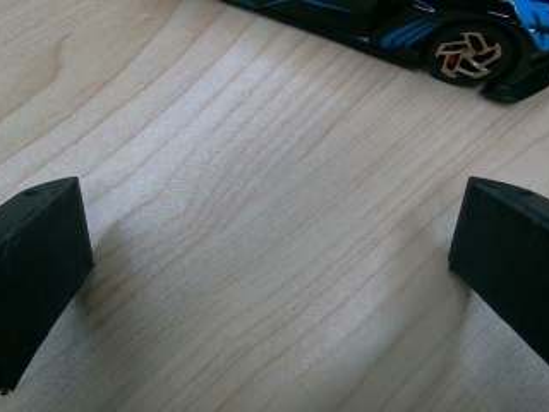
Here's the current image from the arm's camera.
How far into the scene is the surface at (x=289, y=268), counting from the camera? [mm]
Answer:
96 mm.
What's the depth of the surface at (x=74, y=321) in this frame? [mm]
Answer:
87 mm.
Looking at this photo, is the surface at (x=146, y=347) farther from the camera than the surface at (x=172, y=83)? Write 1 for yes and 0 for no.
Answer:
0
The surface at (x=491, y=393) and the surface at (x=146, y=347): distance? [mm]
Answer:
81 mm.
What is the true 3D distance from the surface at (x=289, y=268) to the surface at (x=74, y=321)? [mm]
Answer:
54 mm.
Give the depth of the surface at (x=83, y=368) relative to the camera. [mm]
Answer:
84 mm.
